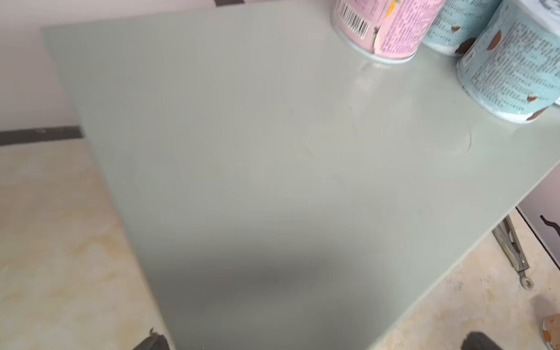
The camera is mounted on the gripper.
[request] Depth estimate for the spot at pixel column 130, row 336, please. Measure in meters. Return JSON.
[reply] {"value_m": 0.411}
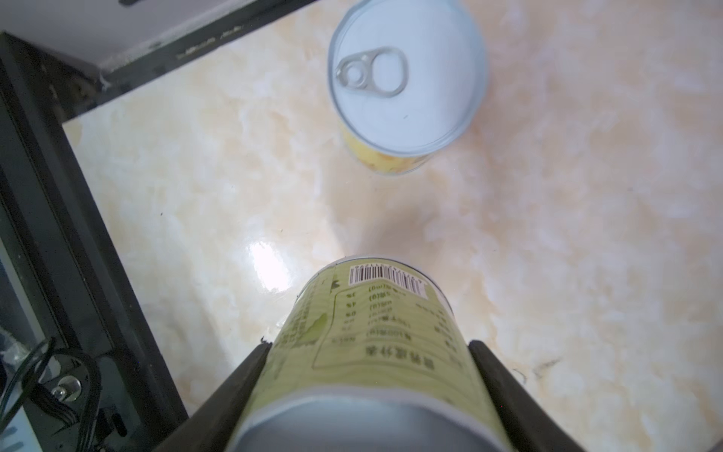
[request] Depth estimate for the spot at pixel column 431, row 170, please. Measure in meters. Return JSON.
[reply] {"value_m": 0.179}
